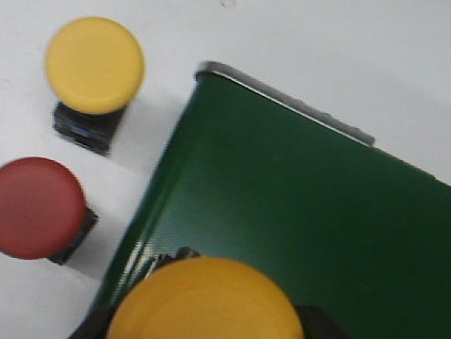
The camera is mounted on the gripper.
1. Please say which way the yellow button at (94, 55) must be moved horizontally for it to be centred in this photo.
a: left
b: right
b: right
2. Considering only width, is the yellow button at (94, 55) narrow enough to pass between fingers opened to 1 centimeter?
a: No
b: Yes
a: No
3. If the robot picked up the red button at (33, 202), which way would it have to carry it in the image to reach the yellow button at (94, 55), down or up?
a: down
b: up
b: up
